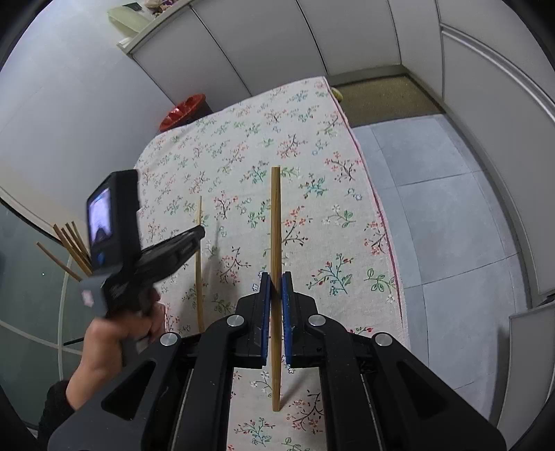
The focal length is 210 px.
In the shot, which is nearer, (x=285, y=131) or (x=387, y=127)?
(x=285, y=131)

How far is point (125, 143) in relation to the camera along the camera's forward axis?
661mm

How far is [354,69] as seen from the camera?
0.782 metres

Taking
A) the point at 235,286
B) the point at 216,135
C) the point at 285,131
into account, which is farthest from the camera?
the point at 216,135

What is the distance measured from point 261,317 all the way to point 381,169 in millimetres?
659

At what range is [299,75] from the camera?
0.839m

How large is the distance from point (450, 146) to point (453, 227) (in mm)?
319

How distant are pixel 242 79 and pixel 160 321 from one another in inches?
41.65

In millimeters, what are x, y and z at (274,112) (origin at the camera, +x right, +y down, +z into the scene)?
(-6, -244, 410)

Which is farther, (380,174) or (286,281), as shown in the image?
(380,174)

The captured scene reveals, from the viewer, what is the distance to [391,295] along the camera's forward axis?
0.184m

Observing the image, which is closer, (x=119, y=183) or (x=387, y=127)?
(x=119, y=183)

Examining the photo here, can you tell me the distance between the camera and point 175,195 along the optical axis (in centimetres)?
42.9

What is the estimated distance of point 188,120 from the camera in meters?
0.764

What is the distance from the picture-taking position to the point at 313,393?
169mm

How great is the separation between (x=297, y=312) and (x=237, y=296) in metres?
0.192

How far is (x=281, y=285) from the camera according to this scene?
0.122m

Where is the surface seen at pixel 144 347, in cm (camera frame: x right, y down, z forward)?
(-11.9, 10.7, 14.1)

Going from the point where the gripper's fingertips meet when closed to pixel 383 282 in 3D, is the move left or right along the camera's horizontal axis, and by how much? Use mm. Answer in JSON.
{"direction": "right", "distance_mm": 107}

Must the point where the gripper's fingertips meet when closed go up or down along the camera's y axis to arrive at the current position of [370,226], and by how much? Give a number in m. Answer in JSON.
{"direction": "up", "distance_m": 0.037}

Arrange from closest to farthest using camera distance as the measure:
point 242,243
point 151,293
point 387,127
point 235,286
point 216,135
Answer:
point 151,293, point 235,286, point 242,243, point 216,135, point 387,127

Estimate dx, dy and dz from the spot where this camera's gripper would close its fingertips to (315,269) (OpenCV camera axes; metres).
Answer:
(0.041, 0.011, 0.106)

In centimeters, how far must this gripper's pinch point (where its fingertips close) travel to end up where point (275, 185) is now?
6.7

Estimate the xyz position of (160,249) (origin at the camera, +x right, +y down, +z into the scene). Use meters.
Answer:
(-0.100, 0.019, 0.163)

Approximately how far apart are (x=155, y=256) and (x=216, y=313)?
0.476 feet

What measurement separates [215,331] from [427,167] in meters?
0.720

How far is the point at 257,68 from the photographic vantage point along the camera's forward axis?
0.804 meters
